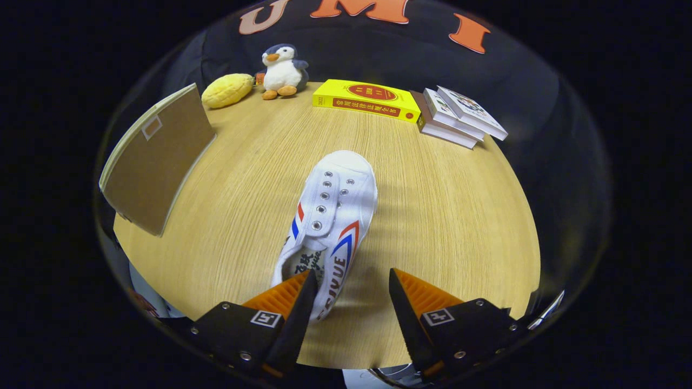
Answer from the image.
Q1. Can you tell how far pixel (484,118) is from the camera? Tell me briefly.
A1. The estimated depth of pixel (484,118) from the camera is 29.6 centimetres.

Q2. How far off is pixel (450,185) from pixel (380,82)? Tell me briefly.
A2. The distance separating pixel (380,82) and pixel (450,185) is roughly 55.0 centimetres.

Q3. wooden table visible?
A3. Yep.

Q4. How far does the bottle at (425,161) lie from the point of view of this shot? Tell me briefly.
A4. I can't spot any bottle.

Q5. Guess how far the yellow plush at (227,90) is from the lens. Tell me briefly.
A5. The range from the camera to the yellow plush at (227,90) is 30.2 centimetres.

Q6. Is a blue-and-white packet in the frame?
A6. Nope.

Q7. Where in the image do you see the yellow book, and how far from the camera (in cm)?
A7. (367,100), 34.4 centimetres

